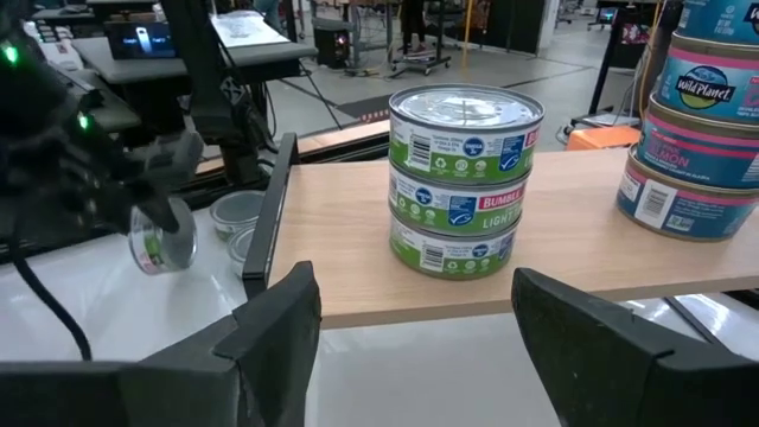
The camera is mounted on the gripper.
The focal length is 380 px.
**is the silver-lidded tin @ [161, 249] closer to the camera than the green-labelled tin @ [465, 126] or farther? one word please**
farther

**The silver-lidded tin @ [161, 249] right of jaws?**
No.

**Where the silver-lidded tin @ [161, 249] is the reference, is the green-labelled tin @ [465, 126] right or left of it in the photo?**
right

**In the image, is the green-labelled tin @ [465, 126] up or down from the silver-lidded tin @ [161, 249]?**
up

